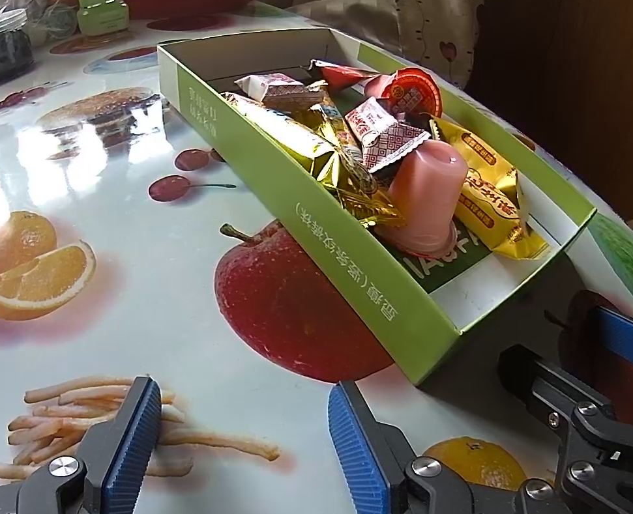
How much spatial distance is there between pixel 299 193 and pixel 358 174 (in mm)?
24

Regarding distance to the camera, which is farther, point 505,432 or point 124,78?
point 124,78

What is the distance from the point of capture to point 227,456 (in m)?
0.109

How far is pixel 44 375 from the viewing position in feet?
0.363

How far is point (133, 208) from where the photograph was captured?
0.562 feet

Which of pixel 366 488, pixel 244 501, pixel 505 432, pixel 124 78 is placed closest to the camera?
pixel 366 488

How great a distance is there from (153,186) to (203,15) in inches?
14.24

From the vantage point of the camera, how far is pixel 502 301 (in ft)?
0.409

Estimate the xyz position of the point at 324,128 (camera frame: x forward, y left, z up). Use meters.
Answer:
(0.196, -0.006, 0.065)

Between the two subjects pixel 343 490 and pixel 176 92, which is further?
pixel 176 92

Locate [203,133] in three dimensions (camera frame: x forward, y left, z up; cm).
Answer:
(21.0, 6.0, 7.0)

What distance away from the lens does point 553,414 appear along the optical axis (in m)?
0.110

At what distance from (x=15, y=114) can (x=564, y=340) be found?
37.1 centimetres

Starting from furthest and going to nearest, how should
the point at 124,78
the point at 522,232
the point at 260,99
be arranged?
the point at 124,78, the point at 260,99, the point at 522,232

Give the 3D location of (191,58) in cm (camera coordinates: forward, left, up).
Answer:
(23.8, 7.8, 13.6)

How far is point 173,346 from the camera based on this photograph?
0.426 feet

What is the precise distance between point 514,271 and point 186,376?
0.519 ft

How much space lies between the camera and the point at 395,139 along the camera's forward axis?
16.9cm

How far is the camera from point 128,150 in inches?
7.88

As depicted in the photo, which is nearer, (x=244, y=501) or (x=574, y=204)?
(x=244, y=501)

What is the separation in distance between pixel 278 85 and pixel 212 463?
0.585 feet

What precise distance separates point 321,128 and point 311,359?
0.383 feet

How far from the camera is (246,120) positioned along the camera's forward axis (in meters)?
0.167
